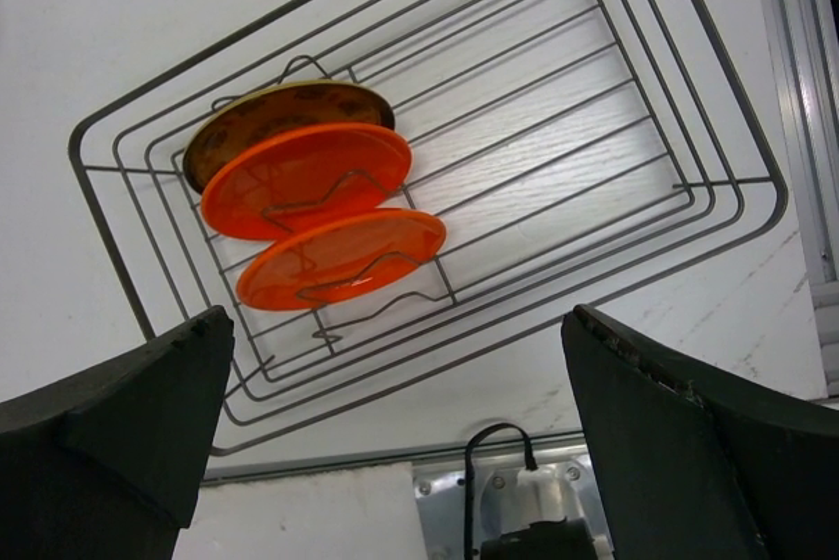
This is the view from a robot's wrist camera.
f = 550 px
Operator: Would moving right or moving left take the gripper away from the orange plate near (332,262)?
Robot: Right
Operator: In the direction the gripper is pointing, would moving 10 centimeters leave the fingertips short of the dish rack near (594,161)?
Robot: Yes
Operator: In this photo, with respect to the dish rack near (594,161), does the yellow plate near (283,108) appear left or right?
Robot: Left
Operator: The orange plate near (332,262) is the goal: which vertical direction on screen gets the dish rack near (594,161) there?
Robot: Down
